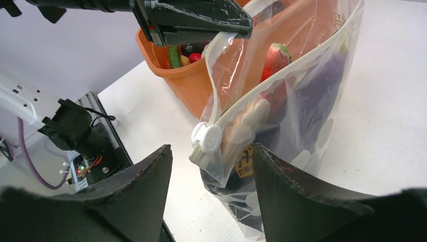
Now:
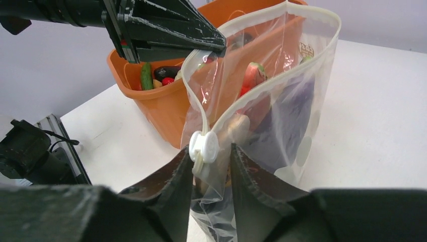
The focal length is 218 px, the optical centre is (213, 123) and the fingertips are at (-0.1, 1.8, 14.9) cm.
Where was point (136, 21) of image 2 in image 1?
[162, 7]
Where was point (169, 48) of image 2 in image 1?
[195, 31]
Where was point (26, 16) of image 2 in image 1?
[62, 6]
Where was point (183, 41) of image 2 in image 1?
[209, 24]
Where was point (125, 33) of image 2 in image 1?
[152, 19]
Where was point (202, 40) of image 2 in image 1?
[227, 22]
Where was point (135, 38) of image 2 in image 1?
[161, 23]
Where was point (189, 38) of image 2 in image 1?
[214, 20]
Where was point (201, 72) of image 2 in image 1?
[226, 54]
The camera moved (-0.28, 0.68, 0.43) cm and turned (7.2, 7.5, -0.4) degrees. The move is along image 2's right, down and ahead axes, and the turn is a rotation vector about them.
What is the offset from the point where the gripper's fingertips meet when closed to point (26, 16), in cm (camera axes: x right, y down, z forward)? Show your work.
Match in image 1: (62, 6)
Lens distortion: small, but the point shifts too little to triangulate reliably
Depth: about 19.1 cm
Right of the camera: about -16.6 cm
Down from the camera: about -9.4 cm
Offset = (right, down, depth) - fingertips = (-16.6, -9.4, 19.1) - (-0.1, 1.8, 14.9) = (-16.5, -11.2, 4.2) cm
Between the fingers? no
